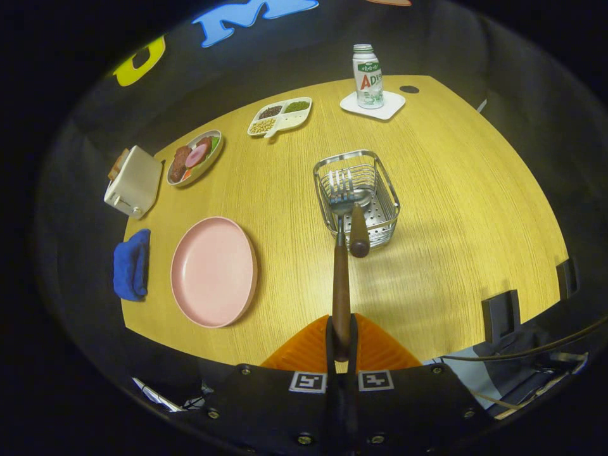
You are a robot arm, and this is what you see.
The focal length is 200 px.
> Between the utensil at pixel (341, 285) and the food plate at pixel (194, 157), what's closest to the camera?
The utensil
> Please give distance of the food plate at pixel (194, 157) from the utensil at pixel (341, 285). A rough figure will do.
Around 54 centimetres
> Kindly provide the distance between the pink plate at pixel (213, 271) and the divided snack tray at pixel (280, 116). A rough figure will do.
Around 44 centimetres
